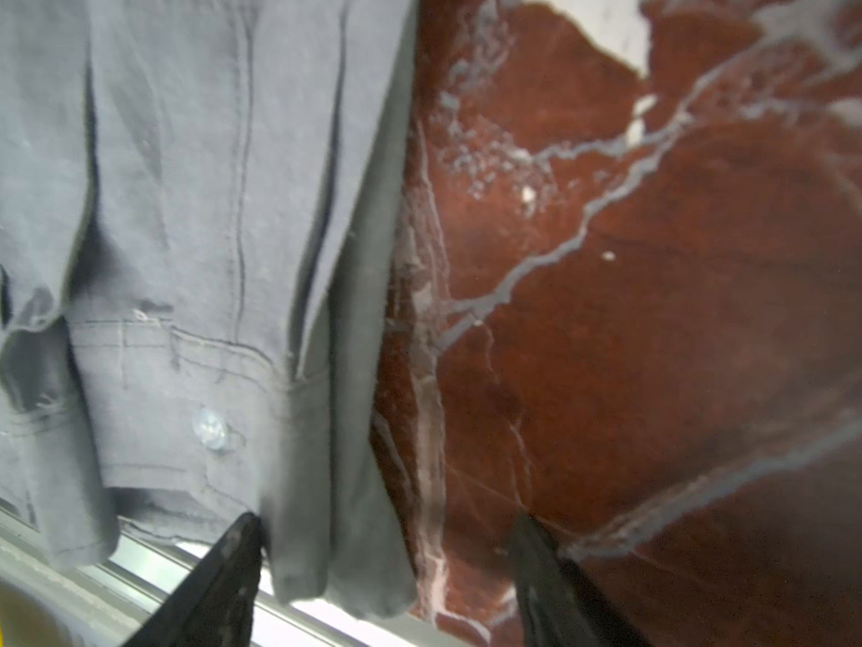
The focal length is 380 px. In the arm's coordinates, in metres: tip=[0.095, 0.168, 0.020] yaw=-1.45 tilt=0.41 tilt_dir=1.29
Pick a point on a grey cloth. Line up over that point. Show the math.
Grey cloth: pixel (148, 139)
Where the gripper would land: (384, 512)
Gap right in the picture ≈ -0.054 m
Gap up in the picture ≈ 0.086 m
Picture right, in the arm's axes = (cos(yaw), sin(yaw)) = (cos(-1.45), sin(-1.45)) = (0.121, -0.993)
Picture up, in the arm's axes = (-sin(yaw), cos(yaw)) = (0.993, 0.121)
Move = gap right × picture right + gap up × picture up = -0.054 × (0.121, -0.993) + 0.086 × (0.993, 0.121) = (0.079, 0.064) m
Target = tip + move = (0.095, 0.168) + (0.079, 0.064) = (0.174, 0.232) m
Distance to move = √(0.079² + 0.064²) = 0.102 m
Lined up before moving (within 0.02 m)? 0.102 ≥ 0.02, so no
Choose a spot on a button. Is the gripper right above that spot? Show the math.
Button: pixel (207, 423)
Where the gripper would land: (384, 512)
Gap right in the picture ≈ -0.046 m
Gap up in the picture ≈ 0.021 m
Picture right, in the arm's axes = (cos(yaw), sin(yaw)) = (cos(-1.45), sin(-1.45)) = (0.121, -0.993)
Picture up, in the arm's axes = (-sin(yaw), cos(yaw)) = (0.993, 0.121)
Move = gap right × picture right + gap up × picture up = -0.046 × (0.121, -0.993) + 0.021 × (0.993, 0.121) = (0.015, 0.048) m
Target = tip + move = (0.095, 0.168) + (0.015, 0.048) = (0.110, 0.216) m
Distance to move = √(0.015² + 0.048²) = 0.050 m
Lined up (within 0.02 m)? 0.050 ≥ 0.02, so no
